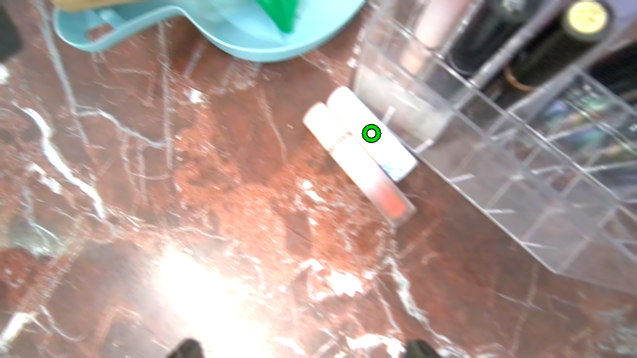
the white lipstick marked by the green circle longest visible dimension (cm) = 6.8
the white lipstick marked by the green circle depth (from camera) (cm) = 17.0
